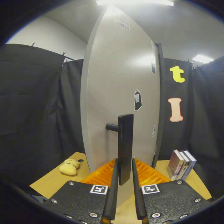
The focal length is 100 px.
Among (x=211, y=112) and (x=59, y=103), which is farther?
(x=59, y=103)

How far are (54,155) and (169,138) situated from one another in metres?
1.461

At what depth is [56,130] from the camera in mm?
1138

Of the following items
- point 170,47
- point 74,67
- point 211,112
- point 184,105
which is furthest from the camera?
point 170,47

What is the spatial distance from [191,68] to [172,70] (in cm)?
33.9

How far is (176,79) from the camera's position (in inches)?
42.94

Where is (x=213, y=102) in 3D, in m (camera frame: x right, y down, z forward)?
(0.972, -0.129, 0.609)

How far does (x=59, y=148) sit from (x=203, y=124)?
1.727m

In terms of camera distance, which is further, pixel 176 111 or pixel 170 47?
pixel 170 47

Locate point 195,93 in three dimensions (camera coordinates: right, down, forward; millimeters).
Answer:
(997, -269, 915)

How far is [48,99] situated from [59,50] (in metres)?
1.123

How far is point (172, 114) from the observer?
3.496 feet

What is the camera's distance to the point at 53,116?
1.139 metres

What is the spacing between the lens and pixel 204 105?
0.759 metres

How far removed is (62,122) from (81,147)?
41.9 cm

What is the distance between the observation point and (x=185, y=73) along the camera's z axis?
1.050 m

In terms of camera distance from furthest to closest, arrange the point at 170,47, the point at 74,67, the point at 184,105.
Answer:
the point at 170,47 > the point at 74,67 > the point at 184,105

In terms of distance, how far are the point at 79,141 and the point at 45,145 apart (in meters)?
0.462

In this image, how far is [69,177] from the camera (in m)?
0.541

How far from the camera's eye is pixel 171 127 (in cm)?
105.8

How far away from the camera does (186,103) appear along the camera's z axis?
1.027 metres

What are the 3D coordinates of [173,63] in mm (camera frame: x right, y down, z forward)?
(840, -824, 1106)
